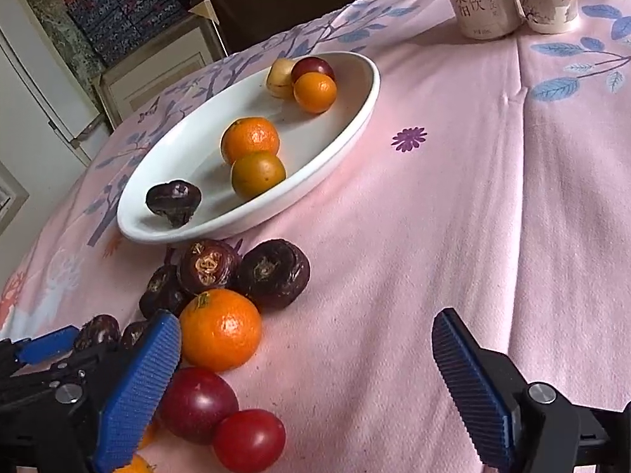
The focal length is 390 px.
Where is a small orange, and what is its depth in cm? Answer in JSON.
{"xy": [247, 135], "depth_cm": 28.6}
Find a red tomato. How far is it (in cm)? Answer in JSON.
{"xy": [250, 435], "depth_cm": 13.5}
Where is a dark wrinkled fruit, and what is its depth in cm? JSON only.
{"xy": [272, 276], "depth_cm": 20.1}
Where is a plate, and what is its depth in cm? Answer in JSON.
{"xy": [313, 138], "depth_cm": 30.9}
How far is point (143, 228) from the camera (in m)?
0.297
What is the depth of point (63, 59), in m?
1.316
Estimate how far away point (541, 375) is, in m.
0.117
